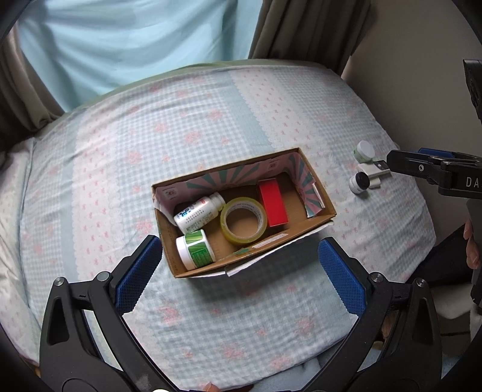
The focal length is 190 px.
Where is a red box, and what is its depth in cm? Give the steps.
Pixel: (272, 202)
Endpoints: (267, 179), (279, 225)
Size in the image = √((279 − 267)² + (225 − 179)²) = 48 px
Real size ≈ 10.4 cm
Distance from the camera = focal length × real size / size in the image = 190 × 10.4 / 48 = 41.2 cm
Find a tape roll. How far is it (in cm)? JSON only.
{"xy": [243, 220], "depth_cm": 40.0}
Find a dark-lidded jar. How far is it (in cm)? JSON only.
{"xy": [358, 181], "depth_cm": 42.9}
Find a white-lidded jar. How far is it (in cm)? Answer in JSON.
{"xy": [364, 150], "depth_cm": 47.1}
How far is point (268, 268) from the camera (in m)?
0.391
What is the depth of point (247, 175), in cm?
39.1
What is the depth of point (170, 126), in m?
0.470
